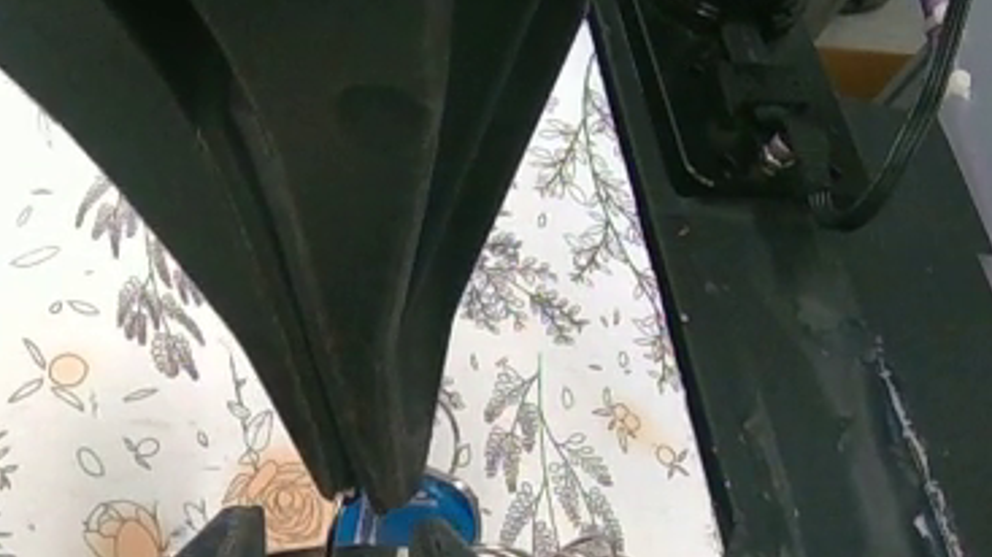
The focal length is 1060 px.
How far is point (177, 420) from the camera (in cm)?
26.0
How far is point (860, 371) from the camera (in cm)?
31.6
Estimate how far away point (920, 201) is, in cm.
36.0
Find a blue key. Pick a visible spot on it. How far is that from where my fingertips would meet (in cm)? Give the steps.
Where the fingertips would meet: pixel (334, 538), depth ≈ 14.9 cm
Blue key: pixel (385, 534), depth ≈ 16.7 cm
Ahead = object depth - fingertip depth = 16.7 - 14.9 = 1.8 cm
Right of the fingertips ≈ 0.8 cm
Down from the fingertips ≈ 0.2 cm
Total distance = sqrt(ahead^2 + right^2 + down^2) = sqrt(1.8^2 + 0.8^2 + 0.2^2) = 2.0 cm
